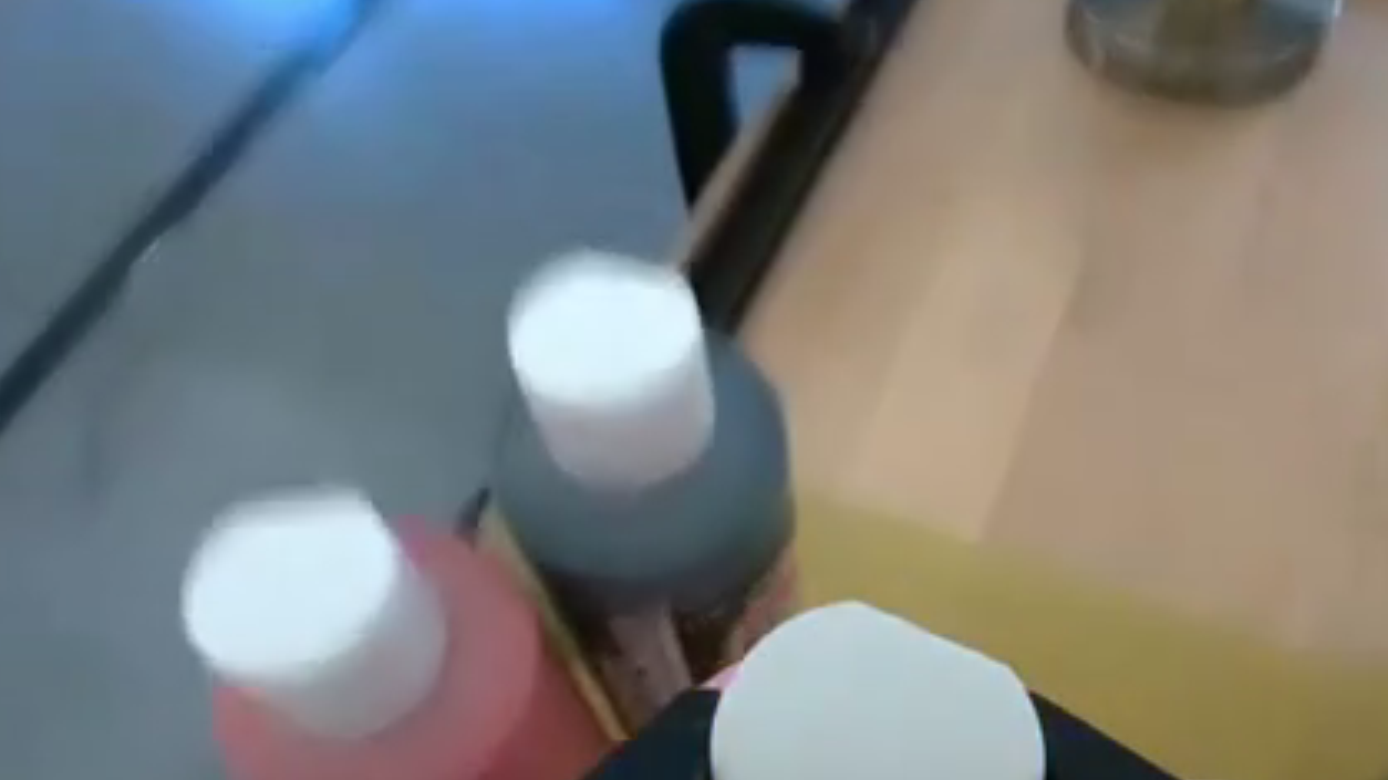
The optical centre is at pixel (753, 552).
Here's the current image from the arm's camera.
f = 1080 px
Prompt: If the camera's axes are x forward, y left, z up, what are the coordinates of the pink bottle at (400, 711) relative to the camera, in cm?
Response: (14.7, 4.9, -2.2)

